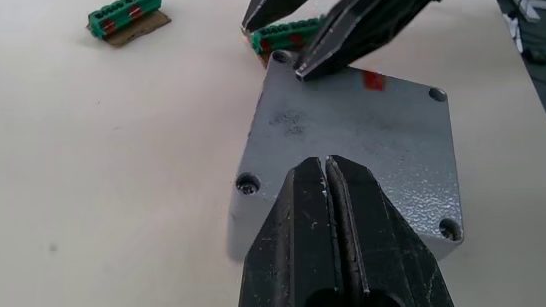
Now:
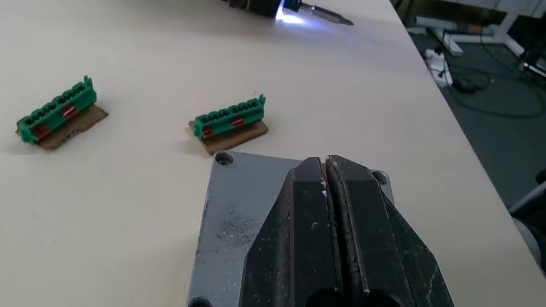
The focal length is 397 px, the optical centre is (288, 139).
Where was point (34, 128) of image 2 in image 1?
[102, 22]
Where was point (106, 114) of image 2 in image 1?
[169, 20]
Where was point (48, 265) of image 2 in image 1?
[109, 145]
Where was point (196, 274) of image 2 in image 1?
[247, 154]
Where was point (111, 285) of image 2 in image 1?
[164, 169]
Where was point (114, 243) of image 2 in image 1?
[169, 134]
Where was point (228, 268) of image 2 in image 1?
[278, 153]
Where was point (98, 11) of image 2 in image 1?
out of view
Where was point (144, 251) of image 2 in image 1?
[196, 145]
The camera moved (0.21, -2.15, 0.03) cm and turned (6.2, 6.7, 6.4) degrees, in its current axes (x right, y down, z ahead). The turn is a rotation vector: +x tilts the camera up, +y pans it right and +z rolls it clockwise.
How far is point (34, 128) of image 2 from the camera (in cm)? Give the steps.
Match in image 1: (102, 22)
Lens distortion: small
With the camera's turn undone = (102, 22) rotated by (-6.2, -6.7, -6.4) degrees = (37, 86)
Shift in y = 86 - 128 = -42 px
Pixels from centre = 86 - 139 = -53 px
Depth = (focal length * move down - pixels from centre * move ahead) / shift = (397 * (-2.15) - (-53) * 0.03) / (-42) = (-853.55 - (-1.59)) / (-42) = -851.96 / (-42) = 20.3 cm
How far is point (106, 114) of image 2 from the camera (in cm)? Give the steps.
Match in image 1: (169, 20)
Lens distortion: small
With the camera's turn undone = (169, 20) rotated by (-6.2, -6.7, -6.4) degrees = (109, 78)
Shift in y = 78 - 114 = -36 px
Pixels from centre = 78 - 139 = -61 px
Depth = (focal length * move down - pixels from centre * move ahead) / shift = (397 * (-2.15) - (-61) * 0.03) / (-36) = (-853.55 - (-1.83)) / (-36) = -851.72 / (-36) = 23.7 cm
